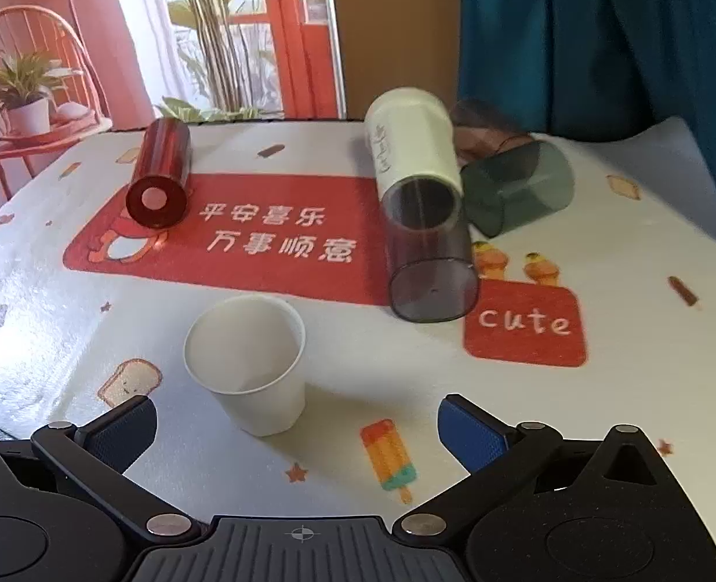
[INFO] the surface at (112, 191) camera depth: 47.1 cm
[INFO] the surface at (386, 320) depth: 30.6 cm
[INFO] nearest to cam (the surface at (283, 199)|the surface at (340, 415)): The surface at (340, 415)
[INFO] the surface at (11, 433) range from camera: 23.5 cm
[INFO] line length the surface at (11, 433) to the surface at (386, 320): 29.9 cm
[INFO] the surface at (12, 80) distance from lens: 65.6 cm
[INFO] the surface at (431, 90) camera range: 58.9 cm
